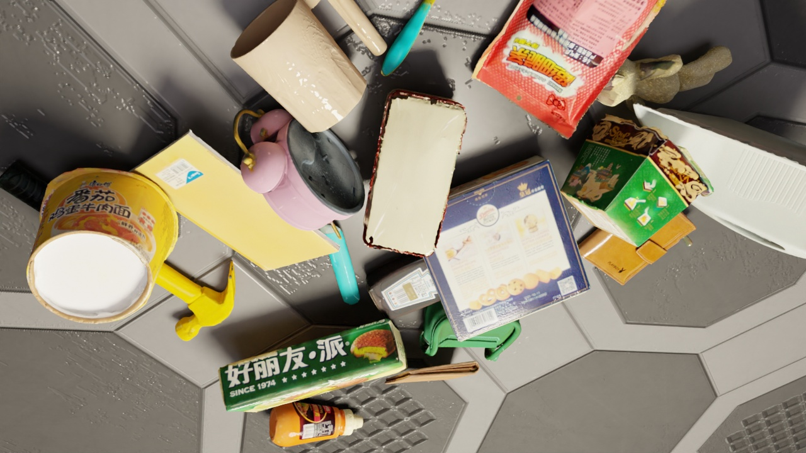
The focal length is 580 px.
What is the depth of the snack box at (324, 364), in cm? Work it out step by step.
Endpoints: (222, 393), (403, 344)
Real size ≈ 25.9 cm
Apparent size = √((403 - 222)² + (393 - 344)²) = 188 px
Depth = focal length · real size / apparent size = 580 · 25.9 / 188 = 79.9 cm
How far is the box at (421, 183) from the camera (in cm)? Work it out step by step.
Endpoints: (431, 95), (399, 253)
Real size ≈ 17.2 cm
Apparent size = √((431 - 399)² + (253 - 95)²) = 161 px
Depth = focal length · real size / apparent size = 580 · 17.2 / 161 = 62.0 cm
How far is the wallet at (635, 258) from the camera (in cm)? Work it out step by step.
Endpoints: (602, 271), (682, 212)
Real size ≈ 13.7 cm
Apparent size = √((682 - 602)² + (271 - 212)²) = 99 px
Depth = focal length · real size / apparent size = 580 · 13.7 / 99 = 80.3 cm
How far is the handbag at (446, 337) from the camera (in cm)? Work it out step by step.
Endpoints: (423, 317), (520, 333)
Real size ≈ 14.0 cm
Apparent size = √((520 - 423)² + (333 - 317)²) = 98 px
Depth = focal length · real size / apparent size = 580 · 14.0 / 98 = 82.9 cm
